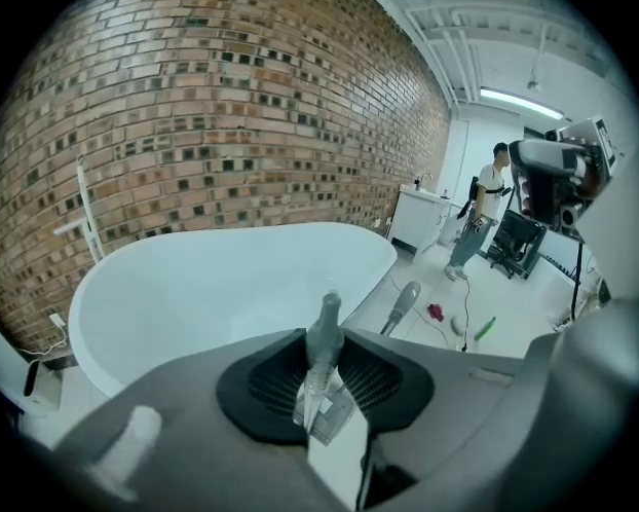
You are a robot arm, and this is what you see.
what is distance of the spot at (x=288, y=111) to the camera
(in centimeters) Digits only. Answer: 57.1
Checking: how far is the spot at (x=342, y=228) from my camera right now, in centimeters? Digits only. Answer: 102.6
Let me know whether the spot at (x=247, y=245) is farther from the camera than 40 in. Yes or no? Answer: No
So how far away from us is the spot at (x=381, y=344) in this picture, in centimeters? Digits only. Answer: 8.2
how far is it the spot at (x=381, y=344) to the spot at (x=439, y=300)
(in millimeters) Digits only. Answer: 1576
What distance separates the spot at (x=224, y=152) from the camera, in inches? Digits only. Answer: 20.4
